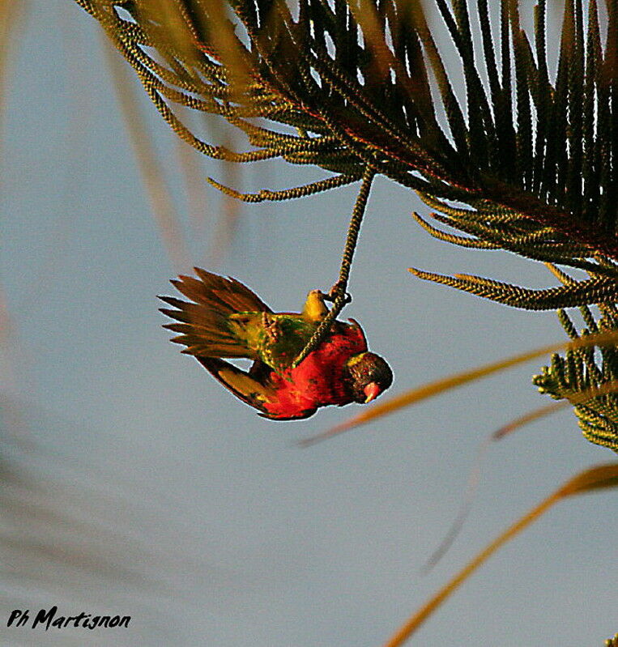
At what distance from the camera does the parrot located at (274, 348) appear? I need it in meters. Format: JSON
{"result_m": 1.29}
